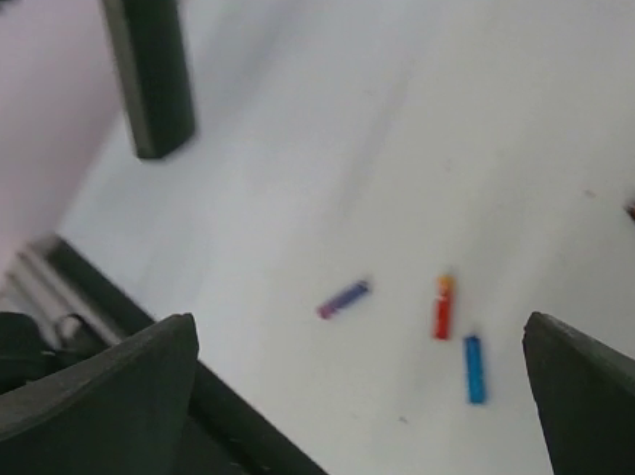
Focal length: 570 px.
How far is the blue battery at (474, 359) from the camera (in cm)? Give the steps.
True span ≈ 4.4 cm
Endpoints: (472, 334), (478, 404)
Span in pixels = sqrt((478 - 472)^2 + (404 - 334)^2) = 70 px
Depth = focal length * true span / span in pixels = 570 * 4.4 / 70 = 35.8 cm
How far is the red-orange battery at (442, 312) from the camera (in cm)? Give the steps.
True span ≈ 4.4 cm
Endpoints: (440, 339), (447, 275)
Span in pixels = sqrt((447 - 440)^2 + (339 - 275)^2) = 64 px
Depth = focal length * true span / span in pixels = 570 * 4.4 / 64 = 39.2 cm
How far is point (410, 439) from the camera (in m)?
0.375
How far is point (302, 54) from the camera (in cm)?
55.5
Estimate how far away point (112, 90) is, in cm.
74.0
